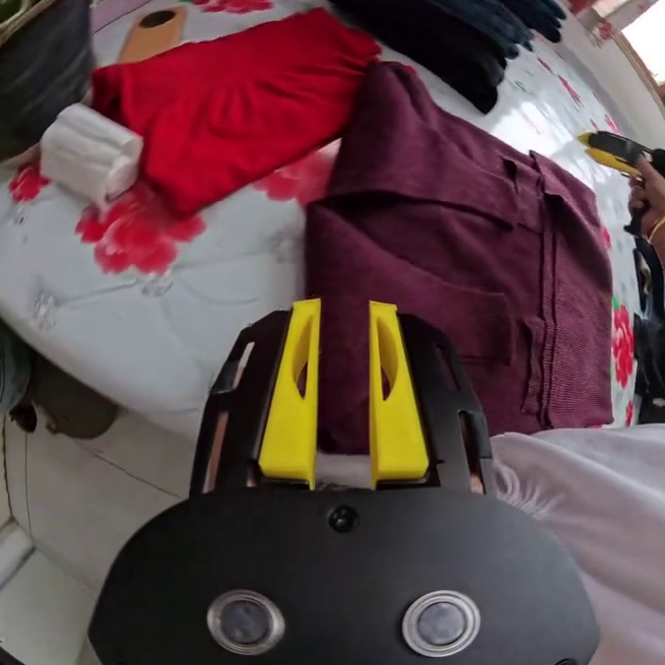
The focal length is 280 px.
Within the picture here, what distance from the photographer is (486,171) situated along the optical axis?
34.5 centimetres

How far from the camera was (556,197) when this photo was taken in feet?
1.282

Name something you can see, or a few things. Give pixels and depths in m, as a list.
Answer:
- purple sweater (464, 256): 0.330 m
- red garment (229, 99): 0.245 m

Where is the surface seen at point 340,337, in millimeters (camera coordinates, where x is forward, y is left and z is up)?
(238, -7, -4)

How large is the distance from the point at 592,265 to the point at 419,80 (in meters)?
0.498

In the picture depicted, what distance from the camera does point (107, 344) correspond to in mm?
234

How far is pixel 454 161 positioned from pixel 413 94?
11.8 cm

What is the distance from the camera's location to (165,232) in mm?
251

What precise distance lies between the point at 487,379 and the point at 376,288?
0.210 metres

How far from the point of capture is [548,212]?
15.45 inches

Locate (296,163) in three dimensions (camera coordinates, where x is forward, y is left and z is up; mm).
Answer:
(286, 45, 198)

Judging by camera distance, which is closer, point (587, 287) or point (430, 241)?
point (430, 241)

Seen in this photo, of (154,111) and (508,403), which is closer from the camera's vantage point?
(154,111)

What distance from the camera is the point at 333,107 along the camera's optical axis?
0.281 meters

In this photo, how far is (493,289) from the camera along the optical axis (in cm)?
34.4

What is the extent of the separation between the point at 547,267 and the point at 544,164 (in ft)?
0.849

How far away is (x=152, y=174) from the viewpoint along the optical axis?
0.215 meters

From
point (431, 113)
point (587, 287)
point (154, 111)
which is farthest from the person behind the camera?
point (587, 287)
